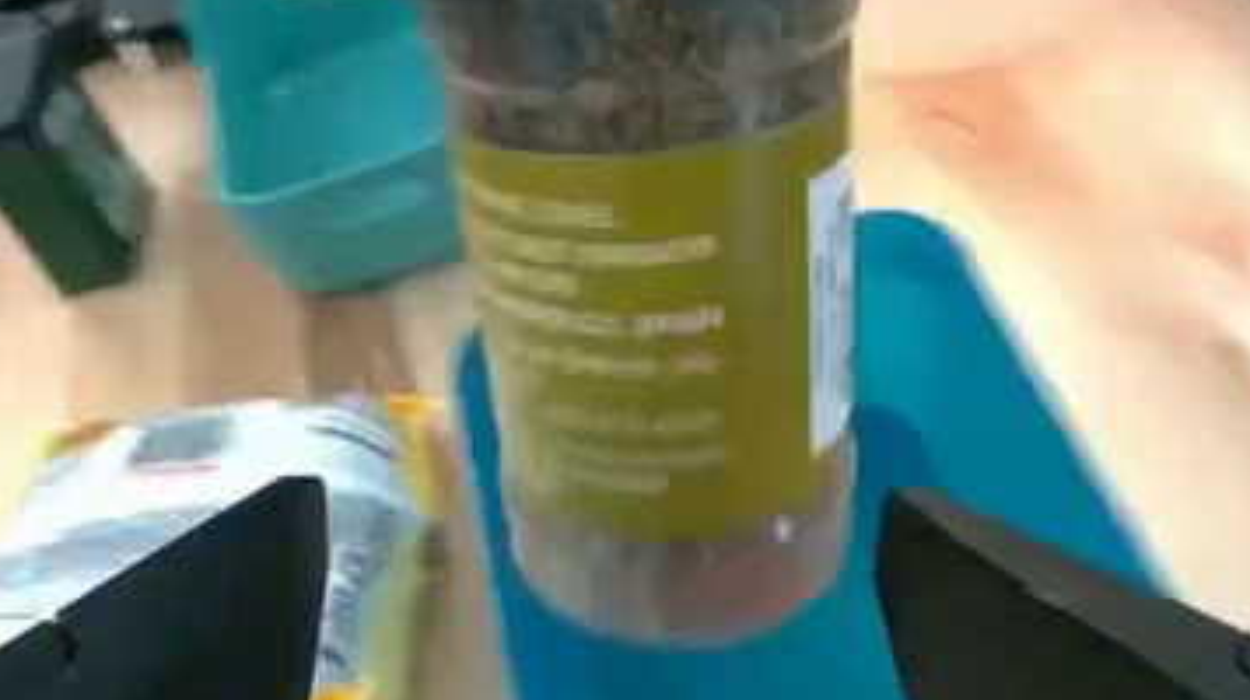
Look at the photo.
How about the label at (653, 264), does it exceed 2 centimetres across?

Yes

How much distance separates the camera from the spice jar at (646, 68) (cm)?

I'd say 10.5 centimetres.

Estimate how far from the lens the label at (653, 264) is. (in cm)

Its depth is about 11.5 centimetres.

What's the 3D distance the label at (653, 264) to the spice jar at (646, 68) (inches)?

About 0.8 inches, straight-line.

